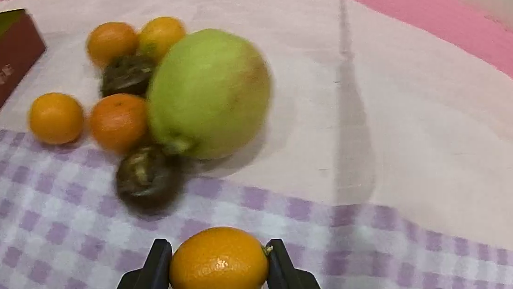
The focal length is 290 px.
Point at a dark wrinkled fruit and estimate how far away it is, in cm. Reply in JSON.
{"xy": [150, 175], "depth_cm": 13.9}
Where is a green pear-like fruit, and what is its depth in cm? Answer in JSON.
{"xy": [210, 89], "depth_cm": 12.0}
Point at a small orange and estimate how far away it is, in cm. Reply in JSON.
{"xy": [220, 266], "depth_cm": 9.5}
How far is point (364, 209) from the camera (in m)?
0.134
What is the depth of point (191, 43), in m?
0.129
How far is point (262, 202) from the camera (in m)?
0.153
